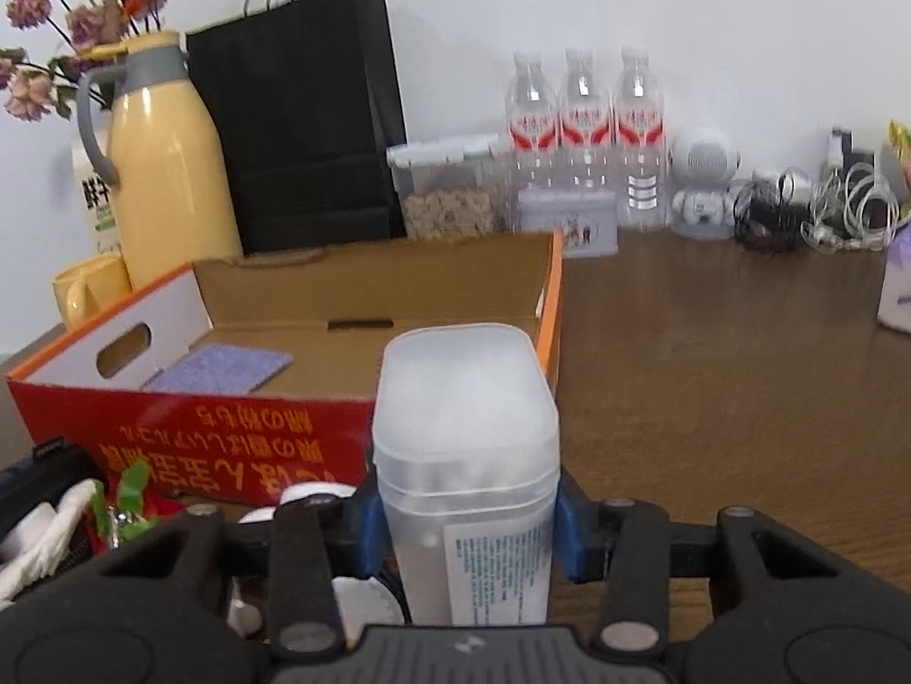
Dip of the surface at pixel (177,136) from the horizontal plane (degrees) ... 79
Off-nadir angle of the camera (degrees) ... 65
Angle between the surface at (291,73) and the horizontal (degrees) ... 88
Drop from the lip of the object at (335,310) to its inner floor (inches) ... 2.7
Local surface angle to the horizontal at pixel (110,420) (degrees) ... 86
